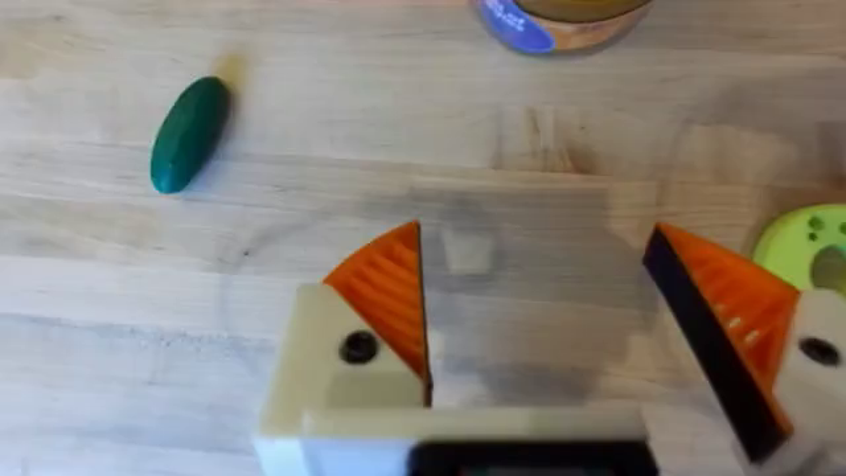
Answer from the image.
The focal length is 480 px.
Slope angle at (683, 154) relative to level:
0 deg
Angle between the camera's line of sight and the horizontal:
81 deg
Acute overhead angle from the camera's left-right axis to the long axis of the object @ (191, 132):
67 deg
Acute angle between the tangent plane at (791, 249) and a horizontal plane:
12 deg
